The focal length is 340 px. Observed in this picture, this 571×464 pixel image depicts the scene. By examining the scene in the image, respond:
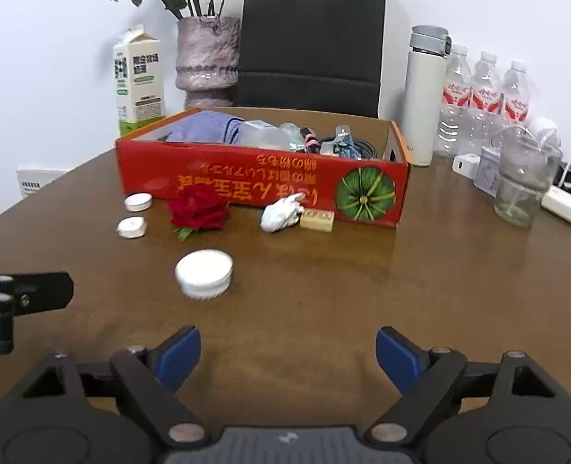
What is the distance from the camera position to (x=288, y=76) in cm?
56.0

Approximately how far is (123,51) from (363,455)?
654 millimetres

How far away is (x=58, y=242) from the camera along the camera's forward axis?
11.87 inches

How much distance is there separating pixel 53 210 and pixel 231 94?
40.5 centimetres

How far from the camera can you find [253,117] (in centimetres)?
53.8

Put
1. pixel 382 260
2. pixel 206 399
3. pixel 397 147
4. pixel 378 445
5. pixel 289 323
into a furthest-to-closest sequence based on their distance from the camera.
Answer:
pixel 397 147 > pixel 382 260 > pixel 289 323 > pixel 206 399 > pixel 378 445

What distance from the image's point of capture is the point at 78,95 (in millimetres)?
807

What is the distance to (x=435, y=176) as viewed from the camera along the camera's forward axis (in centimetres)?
49.9

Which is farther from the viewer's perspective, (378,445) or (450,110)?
(450,110)

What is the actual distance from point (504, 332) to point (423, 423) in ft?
0.700

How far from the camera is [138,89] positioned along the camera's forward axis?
1.782ft

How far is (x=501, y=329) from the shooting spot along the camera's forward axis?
0.217 metres

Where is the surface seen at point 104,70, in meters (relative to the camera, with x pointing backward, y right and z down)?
(-0.753, -0.479, -0.436)

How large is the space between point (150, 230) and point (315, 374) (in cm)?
22.0

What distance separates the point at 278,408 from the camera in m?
0.167

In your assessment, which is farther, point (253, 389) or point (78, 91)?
point (78, 91)

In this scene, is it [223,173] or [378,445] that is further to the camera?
[223,173]

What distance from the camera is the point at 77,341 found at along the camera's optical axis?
0.196 metres

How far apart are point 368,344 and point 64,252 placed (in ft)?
0.938

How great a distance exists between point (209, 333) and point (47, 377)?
148mm

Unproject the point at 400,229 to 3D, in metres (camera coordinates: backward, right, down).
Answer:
(-0.343, 0.118, -0.003)

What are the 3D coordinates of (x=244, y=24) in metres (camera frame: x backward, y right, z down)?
(-0.532, -0.073, -0.371)

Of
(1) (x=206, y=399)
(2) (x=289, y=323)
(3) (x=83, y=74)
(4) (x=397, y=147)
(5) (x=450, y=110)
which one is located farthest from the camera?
(3) (x=83, y=74)
